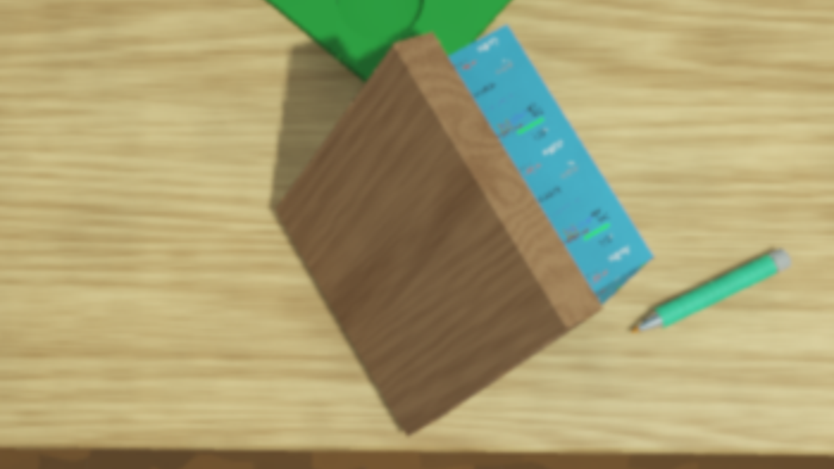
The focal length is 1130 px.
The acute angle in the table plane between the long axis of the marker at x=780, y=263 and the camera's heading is 61 deg.
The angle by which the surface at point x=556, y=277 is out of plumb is 61 deg.
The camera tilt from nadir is 13 deg.
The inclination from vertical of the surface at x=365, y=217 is 29 deg.
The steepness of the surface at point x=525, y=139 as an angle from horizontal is 0 deg.
